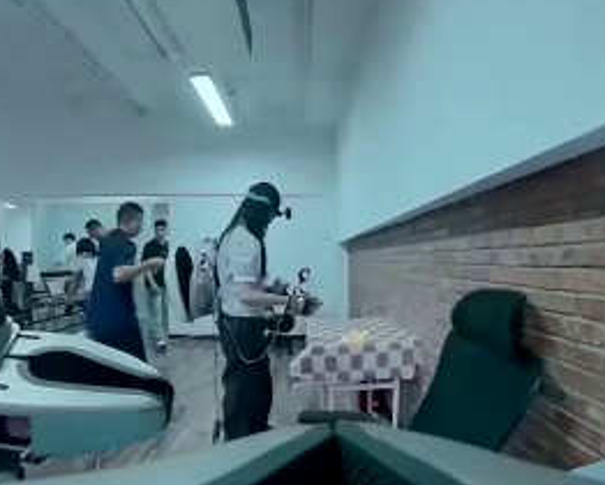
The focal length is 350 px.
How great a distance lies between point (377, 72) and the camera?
2.065 meters

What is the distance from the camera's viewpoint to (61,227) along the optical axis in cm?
464.3

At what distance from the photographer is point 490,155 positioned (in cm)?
81.4

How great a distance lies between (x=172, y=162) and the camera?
453.3 cm

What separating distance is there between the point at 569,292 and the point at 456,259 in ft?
2.086

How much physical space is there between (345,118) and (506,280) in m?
2.919

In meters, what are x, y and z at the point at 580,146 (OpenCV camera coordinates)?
(0.540, -0.191, 0.542)

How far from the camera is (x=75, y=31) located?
264.6 cm

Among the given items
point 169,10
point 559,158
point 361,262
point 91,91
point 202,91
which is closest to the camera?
point 559,158

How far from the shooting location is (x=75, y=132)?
4491 mm

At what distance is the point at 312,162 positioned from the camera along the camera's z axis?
4460 mm

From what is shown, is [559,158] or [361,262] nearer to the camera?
[559,158]

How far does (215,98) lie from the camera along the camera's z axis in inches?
126.70

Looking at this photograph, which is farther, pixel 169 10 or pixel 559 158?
pixel 169 10

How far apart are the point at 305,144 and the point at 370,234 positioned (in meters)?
2.087

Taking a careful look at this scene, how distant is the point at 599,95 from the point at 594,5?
0.164 m

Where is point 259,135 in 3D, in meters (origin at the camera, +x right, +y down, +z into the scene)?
(-0.577, -1.415, 4.487)

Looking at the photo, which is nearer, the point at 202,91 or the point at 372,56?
the point at 372,56

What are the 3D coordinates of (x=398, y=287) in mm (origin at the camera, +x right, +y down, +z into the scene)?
(608, 290, 2144)

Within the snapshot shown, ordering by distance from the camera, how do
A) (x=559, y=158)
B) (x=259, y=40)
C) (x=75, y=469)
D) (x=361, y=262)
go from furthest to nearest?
(x=361, y=262) → (x=259, y=40) → (x=75, y=469) → (x=559, y=158)

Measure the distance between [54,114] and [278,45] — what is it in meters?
3.809

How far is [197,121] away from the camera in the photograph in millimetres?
4515

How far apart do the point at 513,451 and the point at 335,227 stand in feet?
12.189
